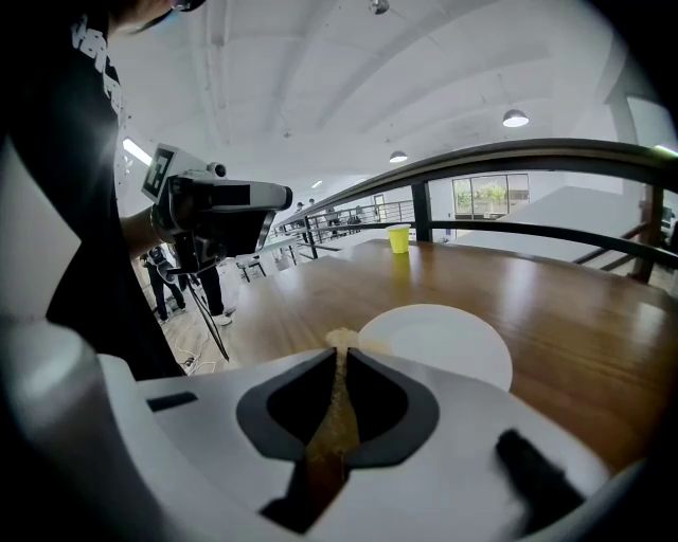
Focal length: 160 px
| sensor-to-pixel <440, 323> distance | 16.7 centimeters |
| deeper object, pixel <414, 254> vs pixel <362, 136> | pixel <362, 136> |
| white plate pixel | <436, 344> |
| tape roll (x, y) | no tape roll in this image |
